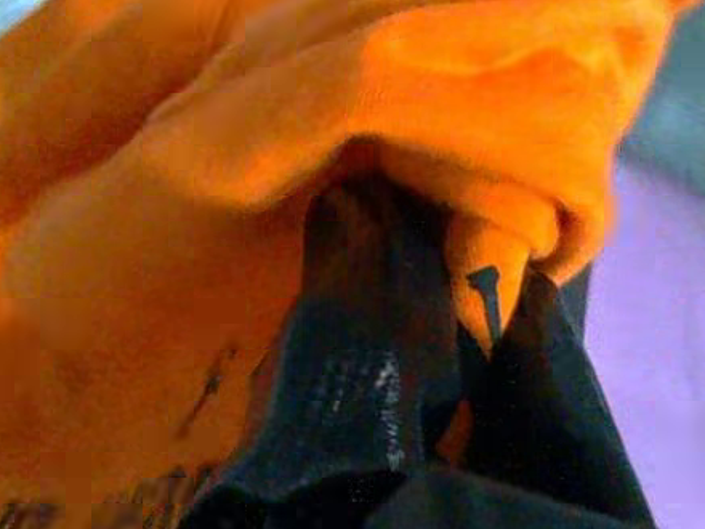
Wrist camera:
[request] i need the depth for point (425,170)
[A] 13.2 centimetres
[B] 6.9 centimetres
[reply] [B] 6.9 centimetres
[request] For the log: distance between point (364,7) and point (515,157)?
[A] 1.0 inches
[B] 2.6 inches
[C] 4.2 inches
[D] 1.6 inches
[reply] [A] 1.0 inches
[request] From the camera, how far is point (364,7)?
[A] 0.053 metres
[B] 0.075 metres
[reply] [B] 0.075 metres
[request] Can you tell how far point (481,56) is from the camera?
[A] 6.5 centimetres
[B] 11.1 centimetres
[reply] [A] 6.5 centimetres
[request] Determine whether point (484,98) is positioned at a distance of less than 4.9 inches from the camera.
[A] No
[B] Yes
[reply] [B] Yes
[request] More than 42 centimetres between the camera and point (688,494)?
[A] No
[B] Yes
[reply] [B] Yes
